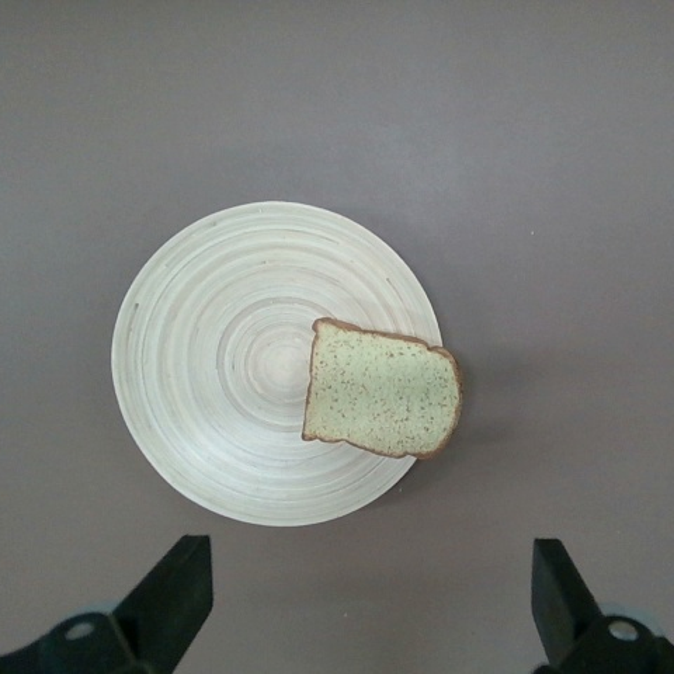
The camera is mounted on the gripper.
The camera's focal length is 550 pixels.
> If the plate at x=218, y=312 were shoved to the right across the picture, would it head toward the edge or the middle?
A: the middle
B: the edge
A
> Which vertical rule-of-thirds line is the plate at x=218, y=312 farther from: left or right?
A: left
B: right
B
